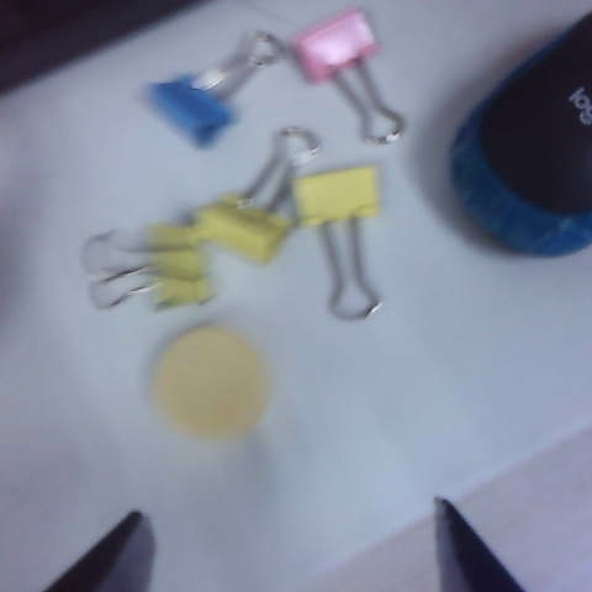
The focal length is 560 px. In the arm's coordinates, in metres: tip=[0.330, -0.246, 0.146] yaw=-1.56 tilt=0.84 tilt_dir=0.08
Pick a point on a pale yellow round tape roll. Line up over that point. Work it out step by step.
Pale yellow round tape roll: pixel (210, 384)
Spot straight below the gripper: (330, 510)
Gap right in the image ≈ -0.036 m
Gap up in the image ≈ 0.033 m
Image right, in the arm's axes = (cos(yaw), sin(yaw)) = (cos(-1.56), sin(-1.56)) = (0.011, -1.000)
Image up, in the arm's axes = (-sin(yaw), cos(yaw)) = (1.000, 0.011)
Move = gap right × image right + gap up × image up = -0.036 × (0.011, -1.000) + 0.033 × (1.000, 0.011) = (0.033, 0.036) m
New position = tip + move = (0.330, -0.246) + (0.033, 0.036) = (0.363, -0.210) m
Distance to move = √(0.033² + 0.036²) = 0.049 m
Lined up already (within 0.02 m)? 0.049 ≥ 0.02, so no
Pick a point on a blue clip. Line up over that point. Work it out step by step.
Blue clip: pixel (190, 107)
Spot straight below the gripper: (330, 510)
Gap right in the image ≈ -0.052 m
Gap up in the image ≈ 0.130 m
Image right, in the arm's axes = (cos(yaw), sin(yaw)) = (cos(-1.56), sin(-1.56)) = (0.011, -1.000)
Image up, in the arm's axes = (-sin(yaw), cos(yaw)) = (1.000, 0.011)
Move = gap right × image right + gap up × image up = -0.052 × (0.011, -1.000) + 0.130 × (1.000, 0.011) = (0.129, 0.053) m
New position = tip + move = (0.330, -0.246) + (0.129, 0.053) = (0.459, -0.193) m
Distance to move = √(0.129² + 0.053²) = 0.139 m
Lined up already (within 0.02 m)? 0.139 ≥ 0.02, so no
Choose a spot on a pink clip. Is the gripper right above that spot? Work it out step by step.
Pink clip: pixel (336, 42)
Spot straight below the gripper: (330, 510)
Gap right in the image ≈ -0.001 m
Gap up in the image ≈ 0.156 m
Image right, in the arm's axes = (cos(yaw), sin(yaw)) = (cos(-1.56), sin(-1.56)) = (0.011, -1.000)
Image up, in the arm's axes = (-sin(yaw), cos(yaw)) = (1.000, 0.011)
Move = gap right × image right + gap up × image up = -0.001 × (0.011, -1.000) + 0.156 × (1.000, 0.011) = (0.156, 0.003) m
New position = tip + move = (0.330, -0.246) + (0.156, 0.003) = (0.486, -0.243) m
Distance to move = √(0.156² + 0.003²) = 0.156 m
Lined up (within 0.02 m)? 0.156 ≥ 0.02, so no
